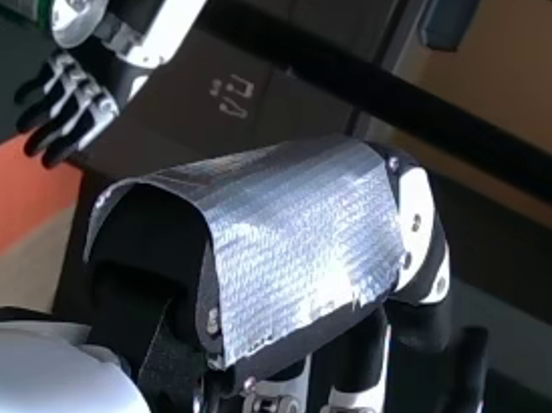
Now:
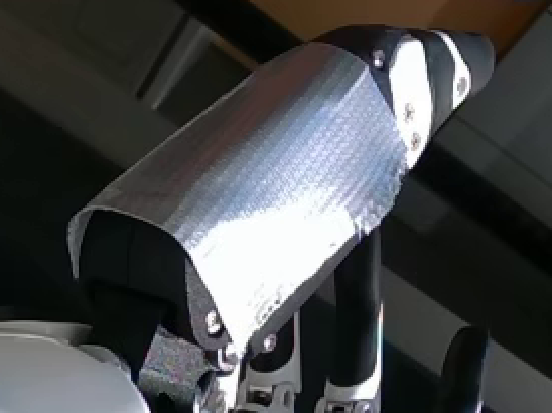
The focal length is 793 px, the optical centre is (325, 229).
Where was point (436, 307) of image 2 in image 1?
out of view
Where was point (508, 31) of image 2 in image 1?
out of view
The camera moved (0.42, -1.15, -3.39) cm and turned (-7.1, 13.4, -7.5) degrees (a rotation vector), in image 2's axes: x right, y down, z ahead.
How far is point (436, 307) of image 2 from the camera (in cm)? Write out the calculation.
In image 1: out of view, so can't triangulate
Depth ≈ 237.1 cm
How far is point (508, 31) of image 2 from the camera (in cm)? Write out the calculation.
In image 1: out of view, so can't triangulate
Depth ≈ 219.8 cm
